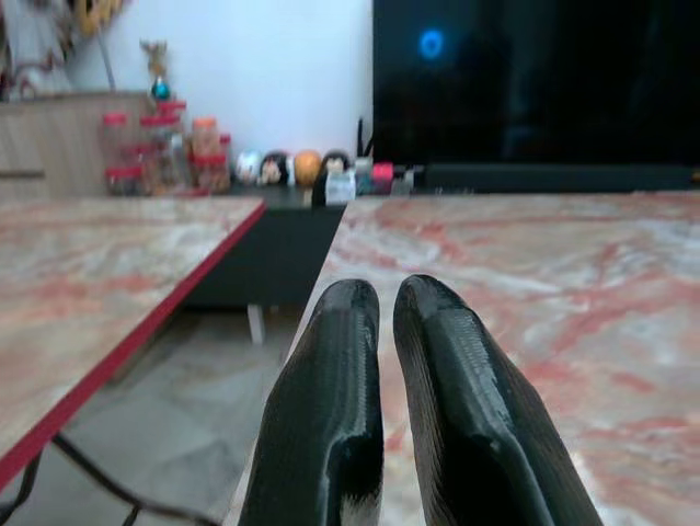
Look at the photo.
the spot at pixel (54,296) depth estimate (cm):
47.5
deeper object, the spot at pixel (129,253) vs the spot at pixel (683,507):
spot at pixel (129,253)
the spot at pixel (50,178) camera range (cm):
118.6
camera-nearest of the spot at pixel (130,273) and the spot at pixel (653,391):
spot at pixel (653,391)
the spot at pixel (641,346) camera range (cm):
34.5
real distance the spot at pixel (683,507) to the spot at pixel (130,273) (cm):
53.2
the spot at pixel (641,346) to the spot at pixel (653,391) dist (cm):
5.7
